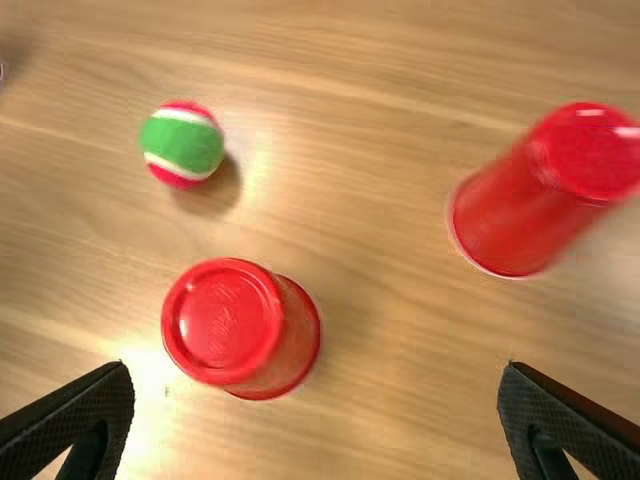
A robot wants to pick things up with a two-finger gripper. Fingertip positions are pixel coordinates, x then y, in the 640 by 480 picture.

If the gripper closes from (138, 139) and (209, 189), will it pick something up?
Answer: Yes

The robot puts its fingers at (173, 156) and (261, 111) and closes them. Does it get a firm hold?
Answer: No

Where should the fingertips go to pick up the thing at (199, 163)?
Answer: [[141, 180], [232, 124]]

